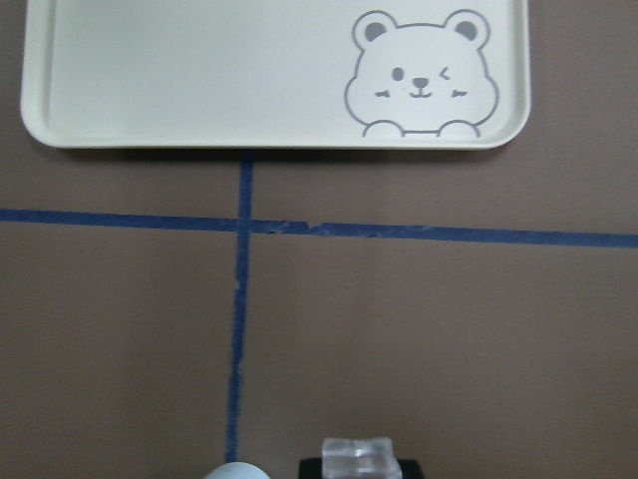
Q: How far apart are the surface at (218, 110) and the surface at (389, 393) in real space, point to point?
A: Just about 24.9 cm.
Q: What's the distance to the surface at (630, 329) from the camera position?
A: 32.8 cm, roughly.
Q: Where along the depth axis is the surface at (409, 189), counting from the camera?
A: It's roughly 34.4 cm from the lens.
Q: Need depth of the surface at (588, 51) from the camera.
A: That's 34.3 cm.
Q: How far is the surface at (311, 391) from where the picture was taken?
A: It's 34.0 cm away.
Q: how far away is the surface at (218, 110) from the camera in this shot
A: The camera is 35.6 cm from the surface at (218, 110).
